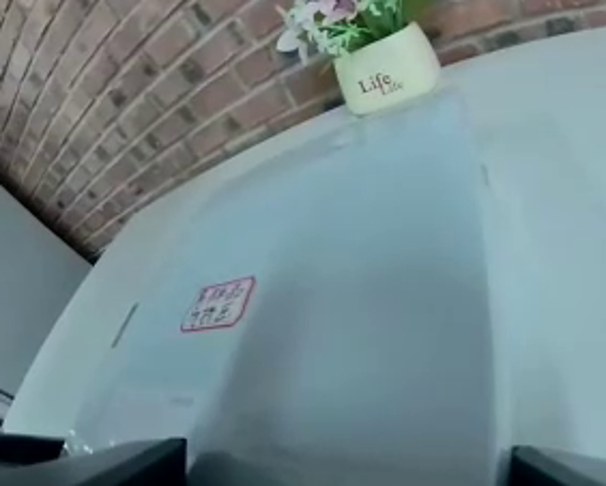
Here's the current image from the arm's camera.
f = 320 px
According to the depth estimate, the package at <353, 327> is 109 millimeters from the camera.
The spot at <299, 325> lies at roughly 120 millimeters from the camera.
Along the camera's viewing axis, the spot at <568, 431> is 85 millimeters out.
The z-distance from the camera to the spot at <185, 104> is 576 millimeters.
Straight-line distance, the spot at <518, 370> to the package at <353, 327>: 78 millimeters.
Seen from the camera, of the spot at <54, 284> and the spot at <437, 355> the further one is the spot at <54, 284>.
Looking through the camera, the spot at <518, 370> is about 113 millimeters away.
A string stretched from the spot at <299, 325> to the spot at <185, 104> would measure 581 millimeters.
